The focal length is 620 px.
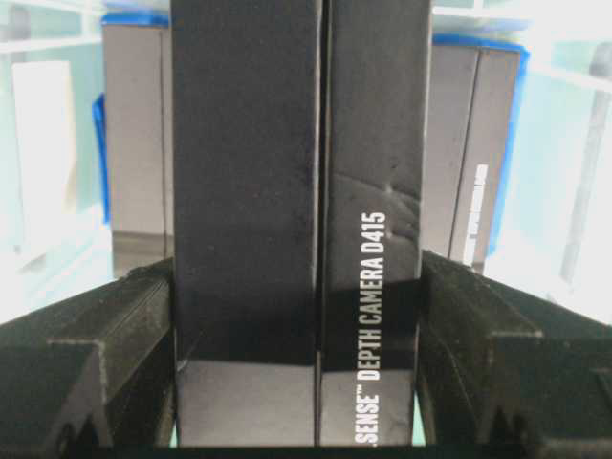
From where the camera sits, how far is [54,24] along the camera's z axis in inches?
13.48

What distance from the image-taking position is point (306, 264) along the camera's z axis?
0.11m

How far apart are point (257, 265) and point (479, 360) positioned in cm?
4.1

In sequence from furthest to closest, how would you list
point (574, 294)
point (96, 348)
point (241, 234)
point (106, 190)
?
point (106, 190), point (574, 294), point (241, 234), point (96, 348)

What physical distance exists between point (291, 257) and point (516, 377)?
44 millimetres

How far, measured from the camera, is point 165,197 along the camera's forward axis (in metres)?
0.34

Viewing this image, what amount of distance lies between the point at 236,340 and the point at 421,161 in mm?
46

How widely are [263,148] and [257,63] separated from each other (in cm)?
1.4

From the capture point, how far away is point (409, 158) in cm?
10.6

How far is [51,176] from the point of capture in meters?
0.35

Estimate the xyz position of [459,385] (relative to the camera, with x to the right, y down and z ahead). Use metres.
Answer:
(0.030, 0.028, 0.119)

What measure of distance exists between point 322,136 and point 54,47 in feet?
0.96

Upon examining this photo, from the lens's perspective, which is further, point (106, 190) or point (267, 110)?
point (106, 190)

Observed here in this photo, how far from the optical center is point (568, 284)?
346mm

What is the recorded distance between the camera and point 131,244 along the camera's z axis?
35.2cm

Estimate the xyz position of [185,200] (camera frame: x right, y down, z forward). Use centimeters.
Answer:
(-2.0, -0.7, 10.7)

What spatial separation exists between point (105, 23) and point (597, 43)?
0.26m

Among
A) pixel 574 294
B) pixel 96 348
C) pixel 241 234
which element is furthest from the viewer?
pixel 574 294

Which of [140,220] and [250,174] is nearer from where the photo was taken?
[250,174]

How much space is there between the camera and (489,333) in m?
0.10

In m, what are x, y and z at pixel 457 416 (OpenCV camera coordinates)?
(0.029, 0.034, 0.118)

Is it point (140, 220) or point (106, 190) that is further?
point (106, 190)

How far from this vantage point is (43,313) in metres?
0.10
